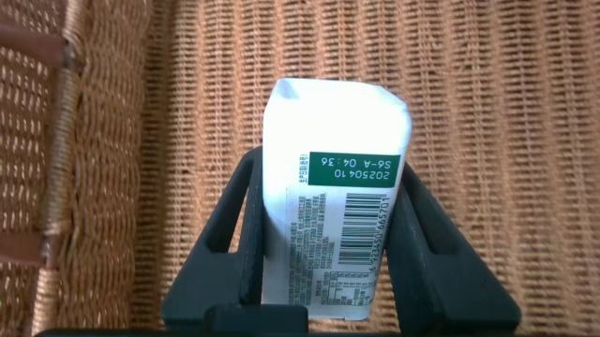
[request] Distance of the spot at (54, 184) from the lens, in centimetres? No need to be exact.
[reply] Looks like 16 cm.
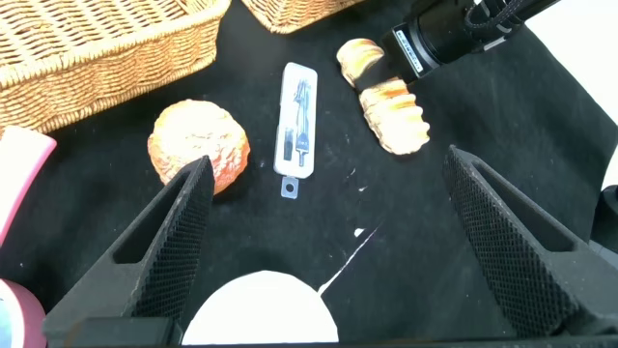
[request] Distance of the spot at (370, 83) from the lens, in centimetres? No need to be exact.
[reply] Looks like 34 cm.
